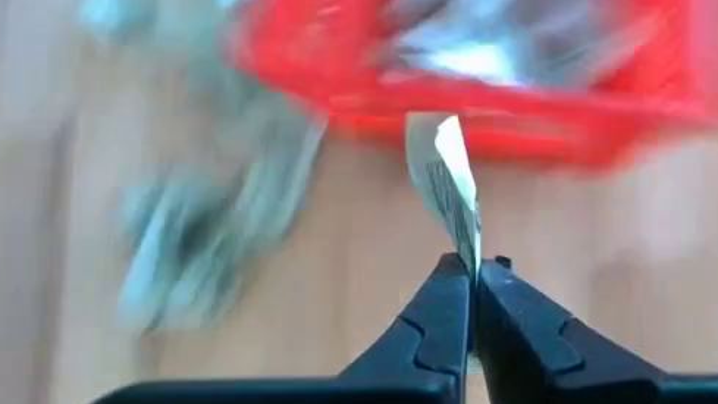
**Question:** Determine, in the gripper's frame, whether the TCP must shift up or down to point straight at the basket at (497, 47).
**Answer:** up

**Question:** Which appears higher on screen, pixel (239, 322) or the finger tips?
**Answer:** the finger tips

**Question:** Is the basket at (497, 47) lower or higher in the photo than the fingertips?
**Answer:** higher

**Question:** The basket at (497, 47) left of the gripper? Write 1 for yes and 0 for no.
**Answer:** 0

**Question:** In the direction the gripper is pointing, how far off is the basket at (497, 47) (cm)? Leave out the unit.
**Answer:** 10.5

